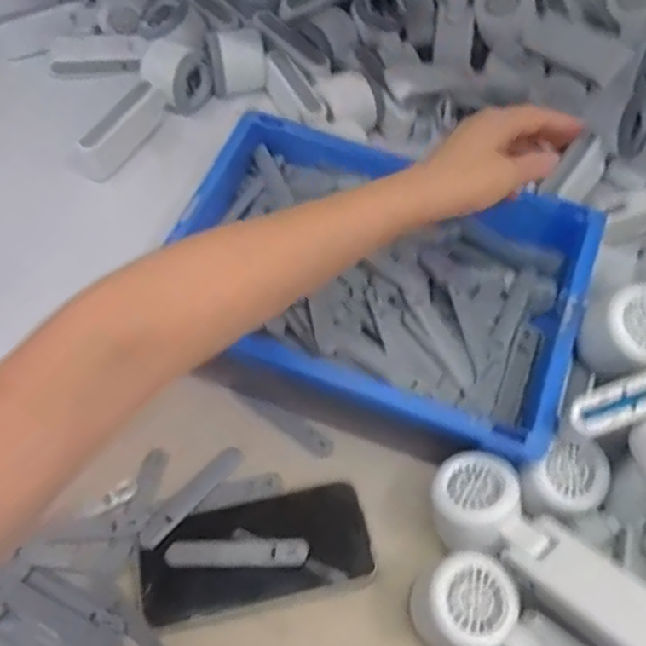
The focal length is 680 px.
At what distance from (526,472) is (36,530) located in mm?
338

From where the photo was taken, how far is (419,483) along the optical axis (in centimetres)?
51.1

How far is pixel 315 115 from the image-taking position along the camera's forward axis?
636mm

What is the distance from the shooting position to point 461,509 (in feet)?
1.470

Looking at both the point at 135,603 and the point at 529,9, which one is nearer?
the point at 135,603

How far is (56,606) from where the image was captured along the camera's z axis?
44.9 centimetres

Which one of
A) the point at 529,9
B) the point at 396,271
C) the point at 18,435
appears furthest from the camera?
the point at 529,9

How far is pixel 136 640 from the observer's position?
44.3 cm

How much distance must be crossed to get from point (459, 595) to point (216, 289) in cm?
23.7

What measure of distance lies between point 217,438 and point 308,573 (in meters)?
0.122

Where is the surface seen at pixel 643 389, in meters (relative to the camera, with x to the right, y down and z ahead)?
(0.201, 0.041, 0.425)

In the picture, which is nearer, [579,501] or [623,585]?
[623,585]

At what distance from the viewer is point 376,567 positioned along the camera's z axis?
0.469m

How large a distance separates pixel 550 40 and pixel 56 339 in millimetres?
569

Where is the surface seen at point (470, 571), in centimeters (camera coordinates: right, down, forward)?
(9.2, 15.4, 42.1)

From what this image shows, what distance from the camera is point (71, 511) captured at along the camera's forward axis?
48.0 cm

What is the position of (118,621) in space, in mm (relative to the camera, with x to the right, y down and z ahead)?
(-135, 197, 448)

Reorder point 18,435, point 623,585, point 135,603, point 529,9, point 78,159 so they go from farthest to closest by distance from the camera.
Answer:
1. point 529,9
2. point 78,159
3. point 135,603
4. point 623,585
5. point 18,435

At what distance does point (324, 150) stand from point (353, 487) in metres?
0.276

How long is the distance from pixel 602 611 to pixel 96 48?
0.690 metres

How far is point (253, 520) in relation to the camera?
1.568 feet

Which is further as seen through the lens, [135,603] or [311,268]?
[135,603]

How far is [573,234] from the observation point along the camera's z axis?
528 millimetres
